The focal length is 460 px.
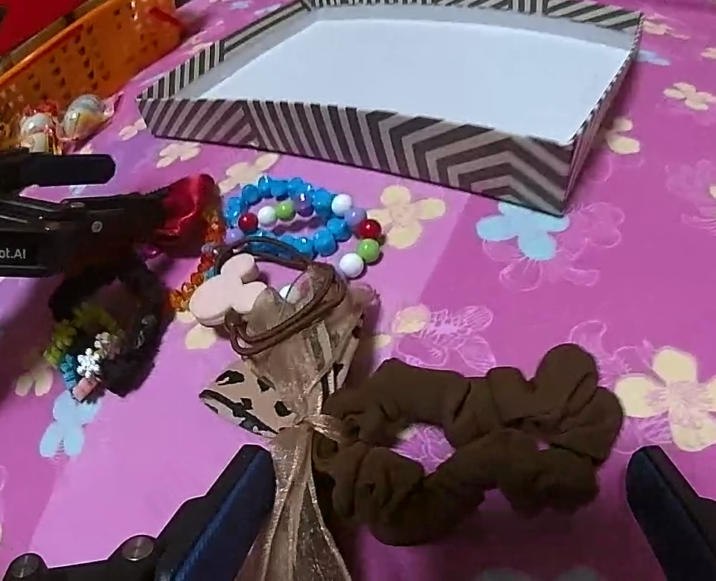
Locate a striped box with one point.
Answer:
(365, 136)

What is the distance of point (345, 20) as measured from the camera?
1.335 feet

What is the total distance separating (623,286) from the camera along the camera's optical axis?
0.493 feet

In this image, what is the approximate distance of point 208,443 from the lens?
15.2 cm

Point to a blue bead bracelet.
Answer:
(290, 213)

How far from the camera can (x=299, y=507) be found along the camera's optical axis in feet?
0.33

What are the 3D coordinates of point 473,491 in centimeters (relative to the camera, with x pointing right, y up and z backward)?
(2.7, -4.9, -10.2)

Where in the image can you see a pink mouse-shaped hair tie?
(236,285)

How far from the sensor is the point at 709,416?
0.362ft

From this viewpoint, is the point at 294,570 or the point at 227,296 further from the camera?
the point at 227,296

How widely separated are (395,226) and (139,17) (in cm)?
54.6

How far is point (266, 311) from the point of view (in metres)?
0.15

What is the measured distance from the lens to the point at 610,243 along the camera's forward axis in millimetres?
165

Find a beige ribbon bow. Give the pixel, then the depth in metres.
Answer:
(298, 436), 0.112 metres

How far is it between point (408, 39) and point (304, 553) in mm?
369

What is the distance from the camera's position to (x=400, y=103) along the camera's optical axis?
0.27 m

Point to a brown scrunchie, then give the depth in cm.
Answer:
(484, 444), 10.7 cm

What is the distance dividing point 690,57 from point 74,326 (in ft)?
1.51

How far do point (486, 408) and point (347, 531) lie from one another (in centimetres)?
5.5

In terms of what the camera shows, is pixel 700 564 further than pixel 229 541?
No

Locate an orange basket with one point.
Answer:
(91,35)

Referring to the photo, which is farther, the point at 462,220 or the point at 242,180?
the point at 242,180

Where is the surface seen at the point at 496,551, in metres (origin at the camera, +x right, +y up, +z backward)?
(0.036, -0.071, -0.107)
